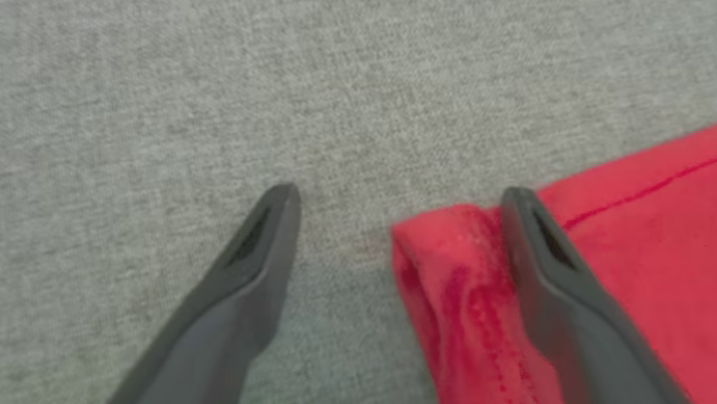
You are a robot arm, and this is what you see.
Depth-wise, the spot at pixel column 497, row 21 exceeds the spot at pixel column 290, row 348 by 2 centimetres.
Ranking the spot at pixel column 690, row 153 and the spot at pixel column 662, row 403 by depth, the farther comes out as the spot at pixel column 690, row 153.
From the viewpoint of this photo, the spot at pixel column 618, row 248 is 10 centimetres away.
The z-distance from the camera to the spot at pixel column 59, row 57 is 10 centimetres.
